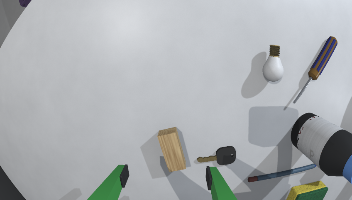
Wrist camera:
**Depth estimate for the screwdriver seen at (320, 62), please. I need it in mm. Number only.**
155

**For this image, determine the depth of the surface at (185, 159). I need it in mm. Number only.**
199

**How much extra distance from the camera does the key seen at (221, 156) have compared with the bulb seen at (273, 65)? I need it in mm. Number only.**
41

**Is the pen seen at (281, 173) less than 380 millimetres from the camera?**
Yep

